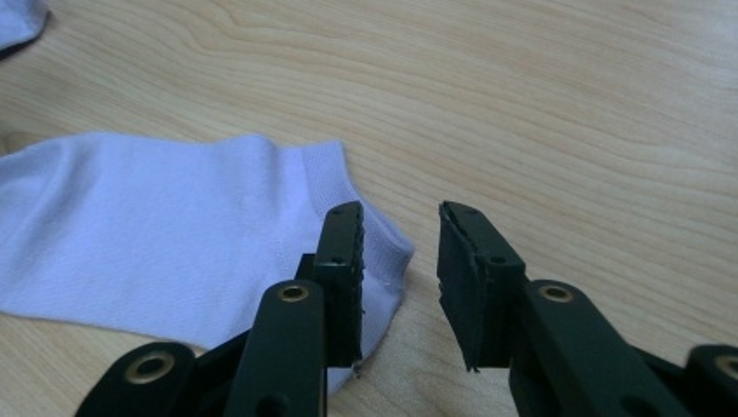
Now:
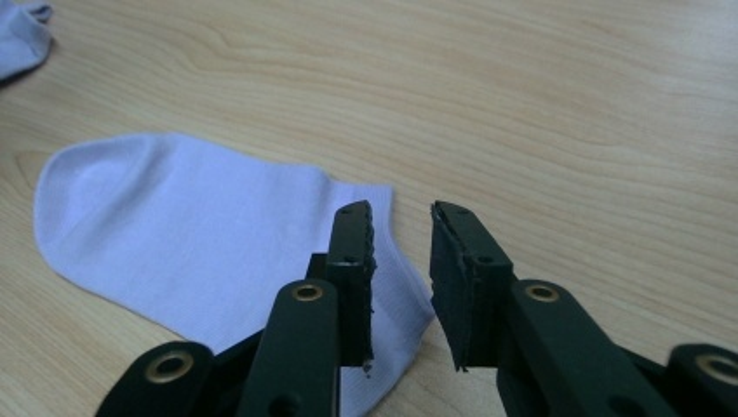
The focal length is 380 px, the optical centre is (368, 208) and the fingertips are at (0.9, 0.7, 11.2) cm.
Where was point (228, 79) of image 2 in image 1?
[235, 60]
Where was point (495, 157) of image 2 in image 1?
[525, 154]
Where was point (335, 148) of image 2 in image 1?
[348, 138]
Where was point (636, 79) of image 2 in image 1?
[685, 71]
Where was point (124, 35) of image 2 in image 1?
[125, 10]
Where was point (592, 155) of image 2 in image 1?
[635, 155]
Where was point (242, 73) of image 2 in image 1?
[250, 54]
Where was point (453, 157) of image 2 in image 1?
[479, 152]
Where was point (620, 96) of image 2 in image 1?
[667, 90]
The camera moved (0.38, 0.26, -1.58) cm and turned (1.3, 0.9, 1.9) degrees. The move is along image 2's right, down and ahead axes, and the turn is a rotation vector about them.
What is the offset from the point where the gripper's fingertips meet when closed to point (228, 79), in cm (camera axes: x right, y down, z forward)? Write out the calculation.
In image 1: (235, 60)
Lens distortion: small
With the camera's turn undone = (235, 60) rotated by (-1.3, -0.9, -1.9) degrees = (225, 74)
Disparity in y = 74 - 79 = -5 px, too small to triangulate
Estimated depth ≈ 21.7 cm
Right of the camera = (x - centre x) · depth / focal length = (228 - 368) · 21.7 / 380 = -8.0 cm
Down from the camera = (y - centre y) · depth / focal length = (79 - 208) · 21.7 / 380 = -7.4 cm
From the fingertips = (right, down, depth) - fingertips = (-8.0, -7.4, 21.7) - (0.9, 0.7, 11.2) = (-8.9, -8.1, 10.5) cm
Between the fingers? no
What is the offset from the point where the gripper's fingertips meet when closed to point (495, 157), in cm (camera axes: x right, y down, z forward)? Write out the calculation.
In image 1: (525, 154)
Lens distortion: small
With the camera's turn undone = (525, 154) rotated by (-1.3, -0.9, -1.9) degrees = (516, 158)
Disparity in x = 516 - 495 = 21 px
Pixels from centre = 516 - 368 = 148 px
Depth = (focal length · move right - pixels from centre · move ahead) / disparity = (380 · 0.38 - 148 · (-1.58)) / 21 = (144.4 - (-233.84)) / 21 = 378.24 / 21 = 18.0 cm
Right of the camera = (x - centre x) · depth / focal length = (495 - 368) · 18.0 / 380 = 6.0 cm
Down from the camera = (y - centre y) · depth / focal length = (157 - 208) · 18.0 / 380 = -2.4 cm
From the fingertips = (right, down, depth) - fingertips = (6.0, -2.4, 18.0) - (0.9, 0.7, 11.2) = (5.1, -3.1, 6.8) cm
Between the fingers? no
